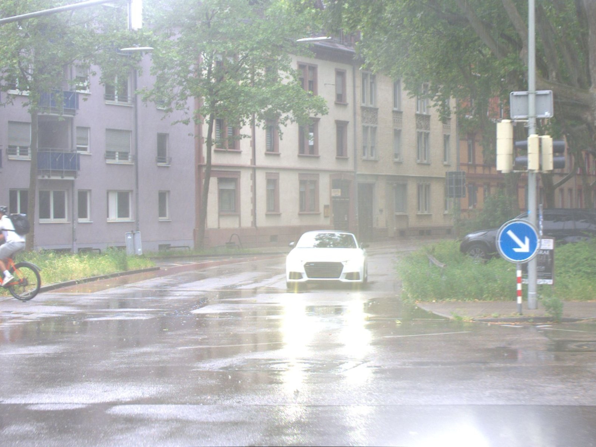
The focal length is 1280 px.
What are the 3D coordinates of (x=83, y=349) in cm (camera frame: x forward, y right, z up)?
(2226, -374, -218)

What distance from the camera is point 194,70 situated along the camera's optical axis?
5536cm

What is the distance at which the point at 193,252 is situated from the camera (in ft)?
188

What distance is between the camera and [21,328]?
22.0 meters

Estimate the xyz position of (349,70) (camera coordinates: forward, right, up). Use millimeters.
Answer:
(77309, 3153, 9182)

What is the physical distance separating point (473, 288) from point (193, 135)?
134 feet

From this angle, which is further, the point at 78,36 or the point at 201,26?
the point at 201,26

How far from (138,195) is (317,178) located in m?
15.8

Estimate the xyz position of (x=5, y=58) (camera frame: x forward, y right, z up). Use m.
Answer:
(47.43, -10.90, 6.10)

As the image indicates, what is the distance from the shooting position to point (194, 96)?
185ft

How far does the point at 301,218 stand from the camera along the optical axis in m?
72.4

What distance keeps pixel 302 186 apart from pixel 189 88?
11.5 m

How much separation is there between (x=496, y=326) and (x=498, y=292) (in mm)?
5075

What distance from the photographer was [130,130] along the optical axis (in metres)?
59.8

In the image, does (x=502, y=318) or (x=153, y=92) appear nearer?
(x=502, y=318)

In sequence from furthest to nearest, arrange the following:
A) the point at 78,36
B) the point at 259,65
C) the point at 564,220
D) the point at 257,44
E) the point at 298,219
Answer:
1. the point at 298,219
2. the point at 259,65
3. the point at 257,44
4. the point at 78,36
5. the point at 564,220

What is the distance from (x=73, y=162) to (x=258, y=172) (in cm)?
1508

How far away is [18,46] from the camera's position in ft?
142

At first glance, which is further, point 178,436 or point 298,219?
point 298,219

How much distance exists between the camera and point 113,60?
156 ft

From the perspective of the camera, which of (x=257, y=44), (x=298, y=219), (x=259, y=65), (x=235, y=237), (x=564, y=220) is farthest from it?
(x=298, y=219)

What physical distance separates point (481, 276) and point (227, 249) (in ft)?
119

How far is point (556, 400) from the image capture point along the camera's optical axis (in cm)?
1911
